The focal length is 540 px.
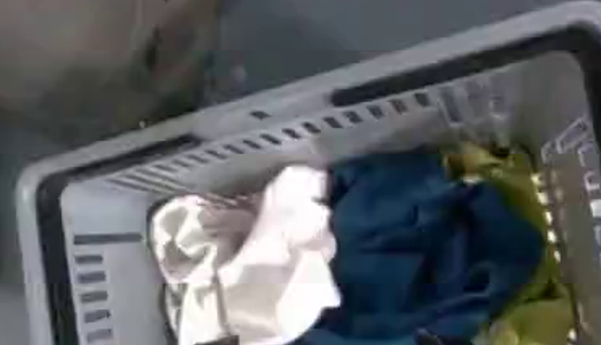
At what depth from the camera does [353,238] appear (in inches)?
17.93

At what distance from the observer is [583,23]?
0.912ft

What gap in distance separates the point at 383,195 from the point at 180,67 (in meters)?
0.255

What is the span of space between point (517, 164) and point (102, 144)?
32.4 cm

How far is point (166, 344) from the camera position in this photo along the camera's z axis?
0.492m

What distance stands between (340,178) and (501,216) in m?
0.135

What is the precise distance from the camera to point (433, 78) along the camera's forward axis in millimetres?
320

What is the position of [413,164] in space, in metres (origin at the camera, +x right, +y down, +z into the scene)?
(0.094, -0.006, 0.444)

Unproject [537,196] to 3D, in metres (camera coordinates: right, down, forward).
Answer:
(0.194, 0.020, 0.435)

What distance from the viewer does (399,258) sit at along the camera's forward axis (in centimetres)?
44.2

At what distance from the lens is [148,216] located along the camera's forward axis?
1.587ft

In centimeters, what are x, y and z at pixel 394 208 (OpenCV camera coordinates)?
(7.8, 3.0, 44.3)

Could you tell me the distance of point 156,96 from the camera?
0.534 metres

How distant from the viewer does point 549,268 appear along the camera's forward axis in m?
0.427

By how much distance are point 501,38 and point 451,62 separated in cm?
2.9

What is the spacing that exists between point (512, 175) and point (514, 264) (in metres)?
0.073

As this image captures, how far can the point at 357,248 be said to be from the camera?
454 mm

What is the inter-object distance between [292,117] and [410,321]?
0.675ft
